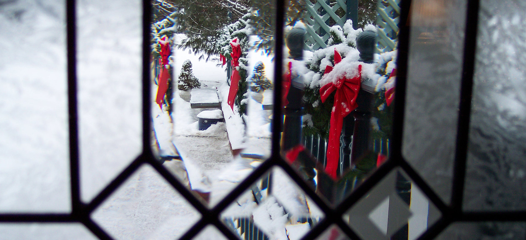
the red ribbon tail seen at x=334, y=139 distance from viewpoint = 247.5 cm
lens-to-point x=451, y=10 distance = 97.7 cm
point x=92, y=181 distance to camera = 96.0 cm
